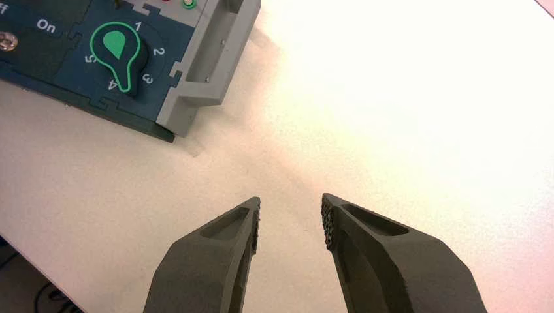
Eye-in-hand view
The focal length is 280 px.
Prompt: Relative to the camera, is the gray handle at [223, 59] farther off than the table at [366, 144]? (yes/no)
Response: No

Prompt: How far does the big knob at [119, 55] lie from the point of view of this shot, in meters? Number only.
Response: 0.238

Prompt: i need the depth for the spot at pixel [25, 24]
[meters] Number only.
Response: 0.254

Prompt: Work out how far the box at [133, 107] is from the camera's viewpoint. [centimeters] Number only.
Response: 25.5

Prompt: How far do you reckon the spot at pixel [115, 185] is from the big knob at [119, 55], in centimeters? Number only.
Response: 15.3

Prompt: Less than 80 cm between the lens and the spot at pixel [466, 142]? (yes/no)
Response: Yes

